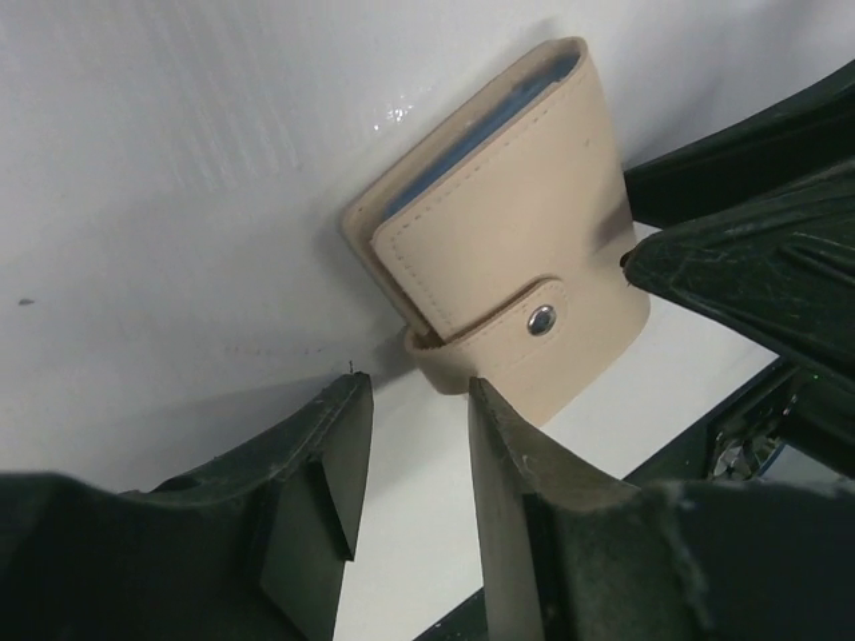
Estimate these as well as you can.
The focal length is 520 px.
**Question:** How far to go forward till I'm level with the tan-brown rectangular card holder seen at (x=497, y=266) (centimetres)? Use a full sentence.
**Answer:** The tan-brown rectangular card holder seen at (x=497, y=266) lies ahead of the gripper tips, along the gripper axis, by 1.6 cm.

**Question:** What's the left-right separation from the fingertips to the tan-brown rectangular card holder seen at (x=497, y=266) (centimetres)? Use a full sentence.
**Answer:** In the left-right direction, the tan-brown rectangular card holder seen at (x=497, y=266) is displaced from the claw by 2.2 cm to the right.

